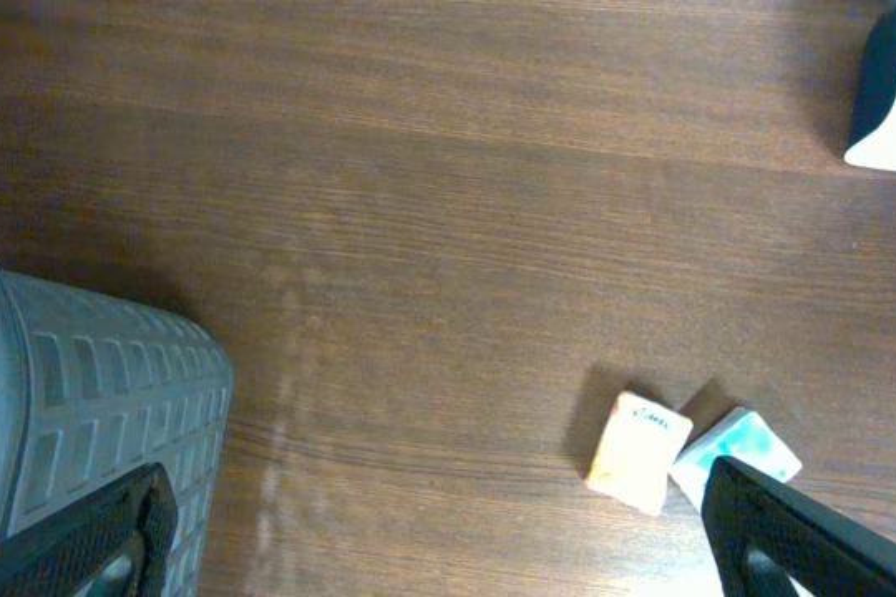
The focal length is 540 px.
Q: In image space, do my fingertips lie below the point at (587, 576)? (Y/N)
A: N.
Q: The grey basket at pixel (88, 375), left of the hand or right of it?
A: Left.
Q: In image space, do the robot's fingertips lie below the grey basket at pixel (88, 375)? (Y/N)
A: Y.
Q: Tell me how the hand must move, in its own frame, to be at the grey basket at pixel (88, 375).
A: Left: 15.0 cm, down: 5.6 cm and forward: 11.8 cm.
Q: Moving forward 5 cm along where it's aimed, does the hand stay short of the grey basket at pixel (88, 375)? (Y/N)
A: Y.
